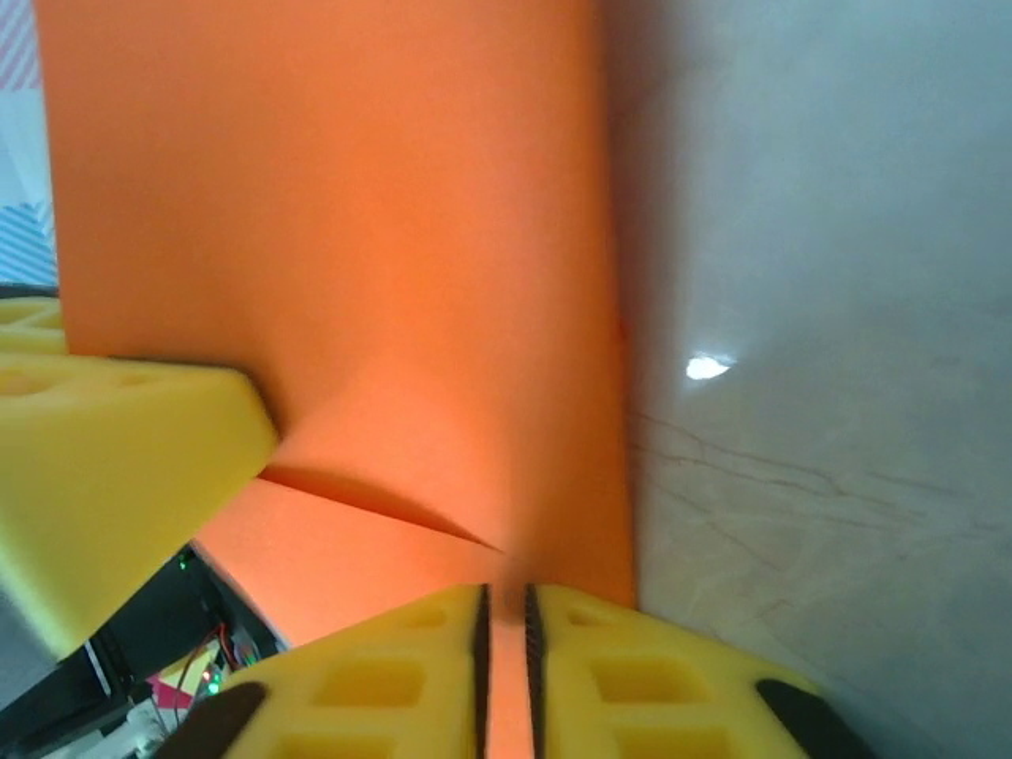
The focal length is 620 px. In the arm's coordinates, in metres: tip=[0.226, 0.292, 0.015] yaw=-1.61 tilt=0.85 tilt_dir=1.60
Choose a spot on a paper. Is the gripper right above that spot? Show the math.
Paper: pixel (364, 269)
Where the gripper would land: (508, 616)
Error right in the image ~ -0.020 m
Error up in the image ~ 0.050 m
Image right, in the arm's axes = (cos(yaw), sin(yaw)) = (cos(-1.61), sin(-1.61)) = (-0.039, -0.999)
Image up, in the arm's axes = (-sin(yaw), cos(yaw)) = (0.999, -0.039)
Move = error right * image right + error up * image up = -0.020 * (-0.039, -0.999) + 0.050 * (0.999, -0.039) = (0.051, 0.018) m
Goal = tip + move = (0.226, 0.292) + (0.051, 0.018) = (0.277, 0.310) m
Distance to move = sqrt(0.051**2 + 0.018**2) = 0.054 m
Lined up (within 0.02 m)? 0.054 >= 0.02, so no
